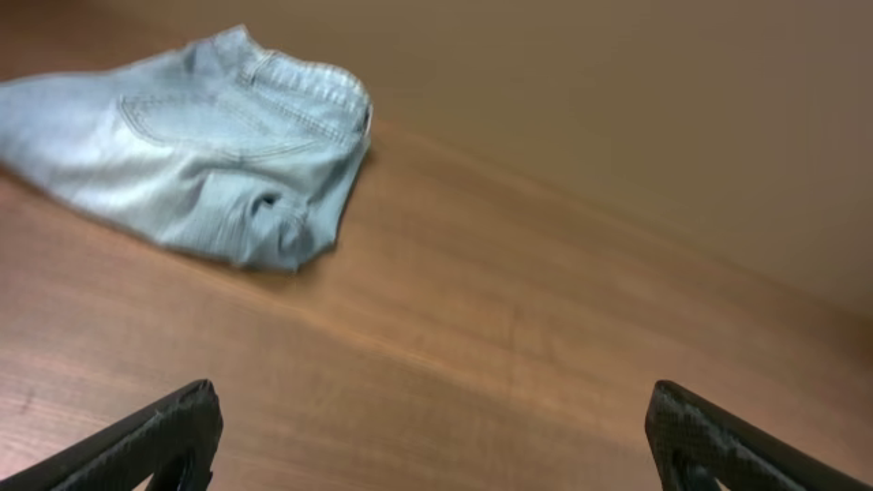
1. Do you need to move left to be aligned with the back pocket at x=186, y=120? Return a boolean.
True
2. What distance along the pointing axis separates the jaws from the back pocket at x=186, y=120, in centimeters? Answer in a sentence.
Projected onto the approach axis, the distance from the fingertips to the back pocket at x=186, y=120 comes to 30.6 cm.
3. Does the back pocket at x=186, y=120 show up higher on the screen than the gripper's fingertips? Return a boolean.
True.
